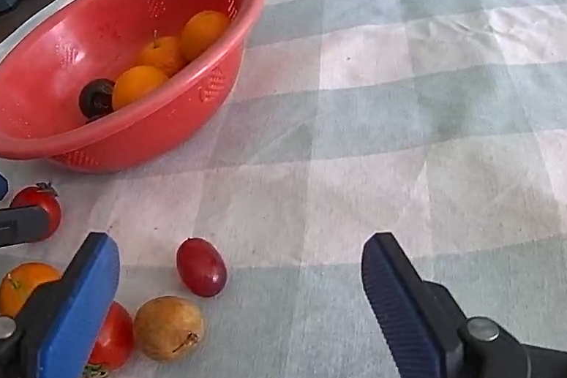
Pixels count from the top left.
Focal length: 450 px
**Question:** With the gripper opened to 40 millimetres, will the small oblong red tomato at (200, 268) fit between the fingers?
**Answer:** yep

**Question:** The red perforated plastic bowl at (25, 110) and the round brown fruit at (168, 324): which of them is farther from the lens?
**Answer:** the red perforated plastic bowl

